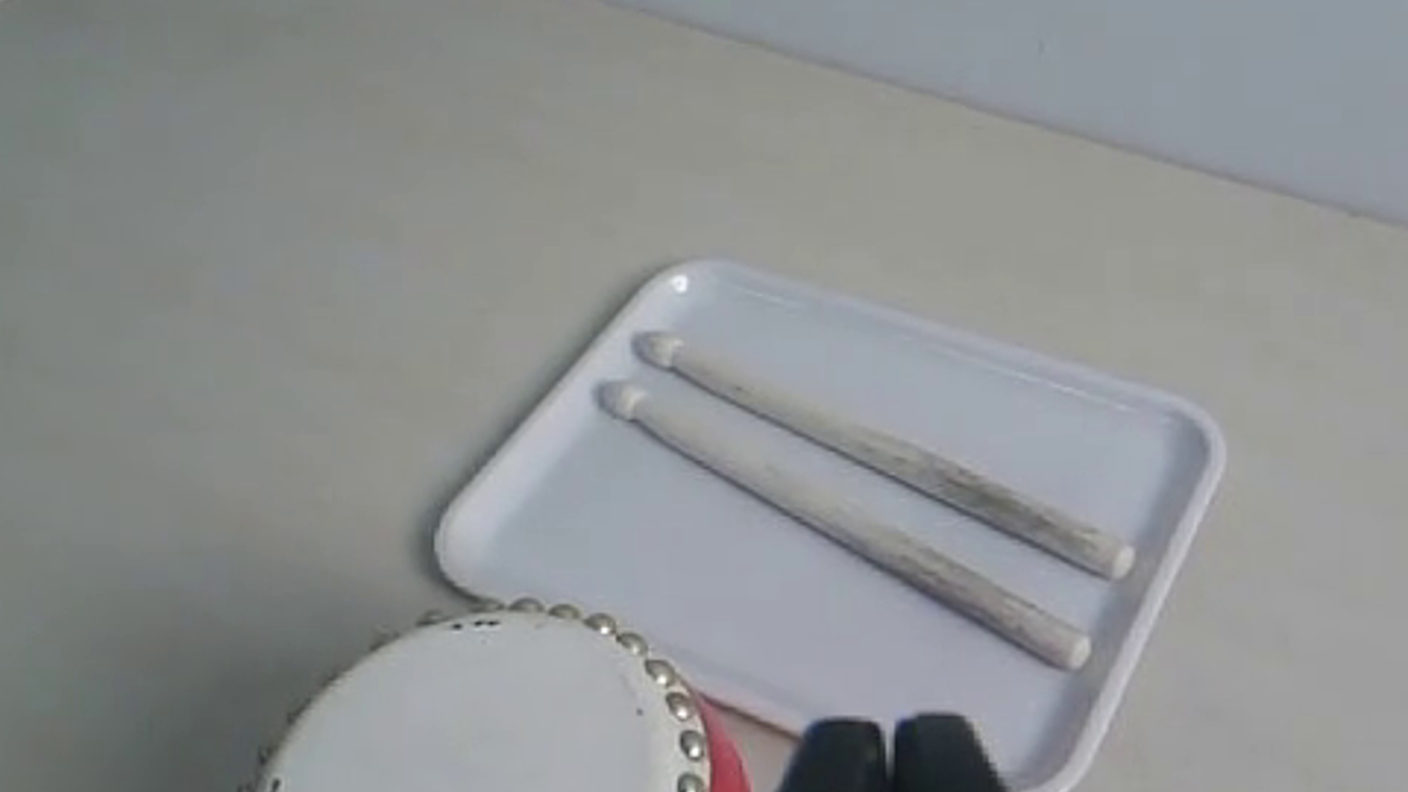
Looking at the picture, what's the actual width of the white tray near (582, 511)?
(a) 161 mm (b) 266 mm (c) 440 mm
b
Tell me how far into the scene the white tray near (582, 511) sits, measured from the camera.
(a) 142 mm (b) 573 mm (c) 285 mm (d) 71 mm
b
